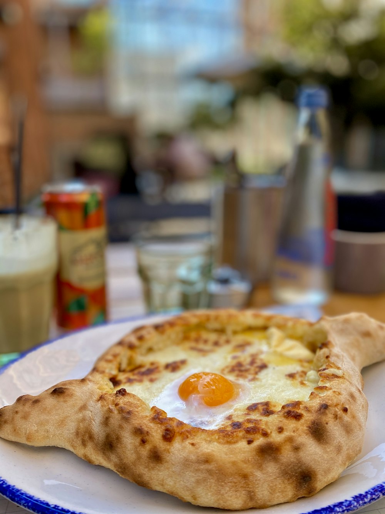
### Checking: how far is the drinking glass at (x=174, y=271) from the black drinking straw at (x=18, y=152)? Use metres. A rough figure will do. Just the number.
0.20

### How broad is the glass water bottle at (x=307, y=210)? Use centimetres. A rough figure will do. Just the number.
5

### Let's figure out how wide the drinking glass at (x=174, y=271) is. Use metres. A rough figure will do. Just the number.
0.07

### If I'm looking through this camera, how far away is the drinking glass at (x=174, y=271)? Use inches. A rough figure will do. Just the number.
27

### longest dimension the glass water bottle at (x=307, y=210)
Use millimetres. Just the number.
216

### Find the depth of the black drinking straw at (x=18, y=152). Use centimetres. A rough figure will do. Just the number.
58

